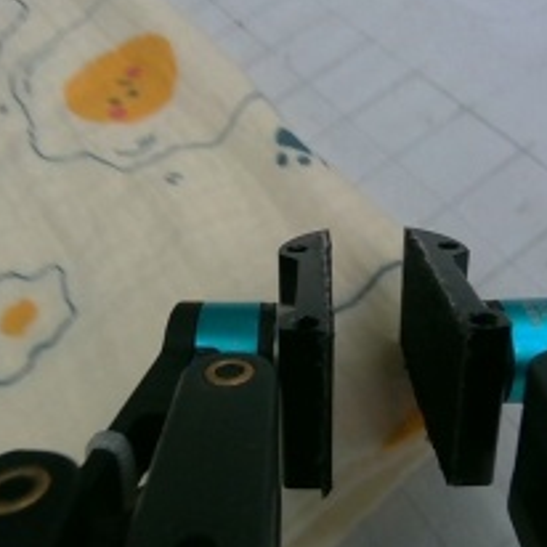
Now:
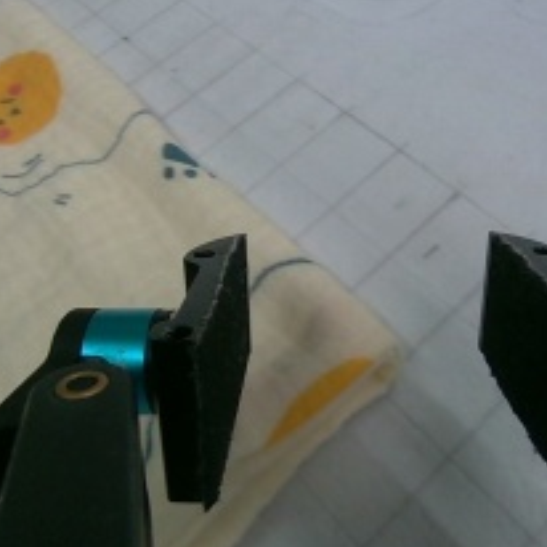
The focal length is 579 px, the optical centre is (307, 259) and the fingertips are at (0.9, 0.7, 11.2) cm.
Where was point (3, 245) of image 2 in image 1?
[112, 218]
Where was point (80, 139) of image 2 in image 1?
[194, 122]
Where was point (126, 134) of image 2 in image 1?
[239, 118]
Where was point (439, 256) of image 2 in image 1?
out of view
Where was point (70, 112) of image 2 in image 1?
[185, 95]
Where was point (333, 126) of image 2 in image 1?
[452, 121]
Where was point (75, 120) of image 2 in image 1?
[190, 103]
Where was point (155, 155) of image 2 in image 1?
[268, 140]
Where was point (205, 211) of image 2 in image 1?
[318, 200]
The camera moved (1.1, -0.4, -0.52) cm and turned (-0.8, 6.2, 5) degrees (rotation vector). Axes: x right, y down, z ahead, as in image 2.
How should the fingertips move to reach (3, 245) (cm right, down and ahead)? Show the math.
Match in image 1: (112, 218)
Lens distortion: small
Without the rotation = (112, 218) rotated by (0.8, -6.2, -5) degrees = (36, 229)
Disparity in x = 36 − 3 = 33 px
Pixels from centre = 36 − 307 = -271 px
Depth = (focal length × move right − pixels from centre × move ahead) / disparity = (579 × 1.1 − (-271) × (-0.52)) / 33 = (636.9 − 140.92) / 33 = 495.98 / 33 = 15.0 cm
Right of the camera = (x − centre x) × depth / focal length = (3 − 307) × 15.0 / 579 = -7.9 cm
Down from the camera = (y − centre y) × depth / focal length = (245 − 259) × 15.0 / 579 = -0.4 cm
Offset = (right, down, depth) − fingertips = (-7.9, -0.4, 15.0) − (0.9, 0.7, 11.2) = (-8.8, -1.1, 3.8) cm
Between the fingers? no
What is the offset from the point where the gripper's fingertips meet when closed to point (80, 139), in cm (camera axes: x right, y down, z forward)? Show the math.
Match in image 1: (194, 122)
Lens distortion: small
Without the rotation = (194, 122) rotated by (0.8, -6.2, -5) degrees = (114, 123)
Disparity in x = 114 − 80 = 34 px
Pixels from centre = 114 − 307 = -193 px
Depth = (focal length × move right − pixels from centre × move ahead) / disparity = (579 × 1.1 − (-193) × (-0.52)) / 34 = (636.9 − 100.36) / 34 = 536.54 / 34 = 15.8 cm
Right of the camera = (x − centre x) × depth / focal length = (80 − 307) × 15.8 / 579 = -6.2 cm
Down from the camera = (y − centre y) × depth / focal length = (139 − 259) × 15.8 / 579 = -3.3 cm
Offset = (right, down, depth) − fingertips = (-6.2, -3.3, 15.8) − (0.9, 0.7, 11.2) = (-7.1, -4.0, 4.6) cm
Between the fingers? no
